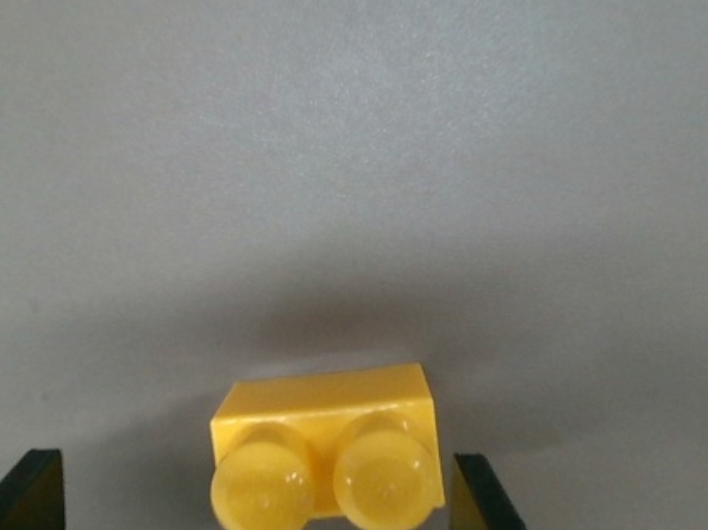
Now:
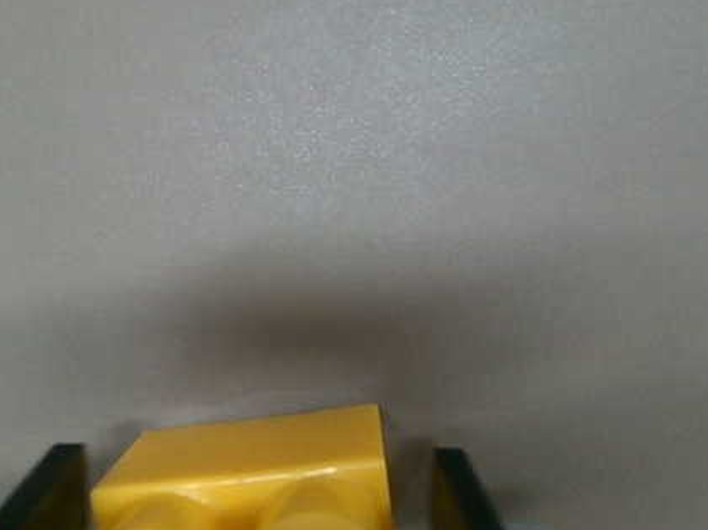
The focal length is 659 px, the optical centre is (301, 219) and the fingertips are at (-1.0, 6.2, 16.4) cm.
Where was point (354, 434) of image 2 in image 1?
[406, 383]
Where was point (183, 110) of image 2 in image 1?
[270, 130]
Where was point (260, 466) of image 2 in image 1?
[336, 403]
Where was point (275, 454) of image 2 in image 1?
[346, 396]
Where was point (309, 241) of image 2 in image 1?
[368, 234]
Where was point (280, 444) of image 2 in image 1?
[348, 390]
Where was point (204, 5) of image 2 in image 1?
[287, 46]
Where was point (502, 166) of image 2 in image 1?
[522, 177]
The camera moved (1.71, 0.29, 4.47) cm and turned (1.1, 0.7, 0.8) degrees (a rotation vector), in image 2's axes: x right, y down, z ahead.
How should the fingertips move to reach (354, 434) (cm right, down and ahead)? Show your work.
In image 1: (406, 383)
Lens distortion: small
Without the rotation = (406, 383) rotated by (-1.1, -0.7, -0.8) degrees = (401, 395)
Disparity in x = 401 - 354 = 47 px
Pixels from centre = 401 - 301 = 100 px
Depth = (focal length * move right - pixels from centre * move ahead) / disparity = (659 * 1.71 - 100 * 4.47) / 47 = (1126.89 - 447) / 47 = 679.89 / 47 = 14.5 cm
Right of the camera = (x - centre x) * depth / focal length = (354 - 301) * 14.5 / 659 = 1.2 cm
Down from the camera = (y - centre y) * depth / focal length = (434 - 219) * 14.5 / 659 = 4.7 cm
From the fingertips = (right, down, depth) - fingertips = (1.2, 4.7, 14.5) - (-1.0, 6.2, 16.4) = (2.2, -1.5, -1.9) cm
Between the fingers? maybe
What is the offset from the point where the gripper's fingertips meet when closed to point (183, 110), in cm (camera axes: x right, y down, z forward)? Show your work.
In image 1: (270, 130)
Lens distortion: small
Without the rotation = (270, 130) rotated by (-1.1, -0.7, -0.8) degrees = (261, 143)
Disparity in x = 261 - 183 = 78 px
Pixels from centre = 261 - 301 = -40 px
Depth = (focal length * move right - pixels from centre * move ahead) / disparity = (659 * 1.71 - (-40) * 4.47) / 78 = (1126.89 - (-178.8)) / 78 = 1305.69 / 78 = 16.7 cm
Right of the camera = (x - centre x) * depth / focal length = (183 - 301) * 16.7 / 659 = -3.0 cm
Down from the camera = (y - centre y) * depth / focal length = (110 - 219) * 16.7 / 659 = -2.8 cm
From the fingertips = (right, down, depth) - fingertips = (-3.0, -2.8, 16.7) - (-1.0, 6.2, 16.4) = (-2.0, -9.0, 0.3) cm
Between the fingers? no
